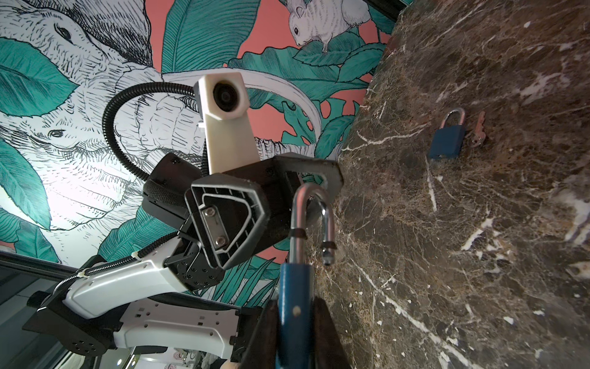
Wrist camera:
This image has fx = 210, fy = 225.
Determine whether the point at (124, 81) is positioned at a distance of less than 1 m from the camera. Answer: Yep.
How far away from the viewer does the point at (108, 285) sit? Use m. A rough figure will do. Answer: 0.29 m.
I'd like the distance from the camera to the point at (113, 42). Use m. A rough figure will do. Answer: 0.50 m.
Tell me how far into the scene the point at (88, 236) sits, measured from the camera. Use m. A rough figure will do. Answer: 0.62 m.
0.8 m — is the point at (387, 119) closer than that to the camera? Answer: Yep.
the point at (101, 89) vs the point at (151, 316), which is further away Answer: The point at (101, 89).
